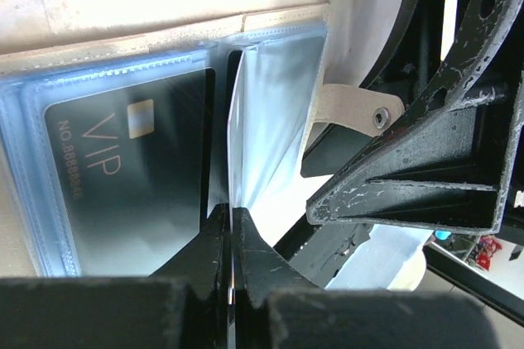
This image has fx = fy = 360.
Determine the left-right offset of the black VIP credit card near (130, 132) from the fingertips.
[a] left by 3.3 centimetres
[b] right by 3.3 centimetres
[a] left by 3.3 centimetres

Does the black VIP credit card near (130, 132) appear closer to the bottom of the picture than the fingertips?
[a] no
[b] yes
[a] no

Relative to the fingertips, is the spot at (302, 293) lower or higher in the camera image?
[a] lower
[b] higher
[a] lower

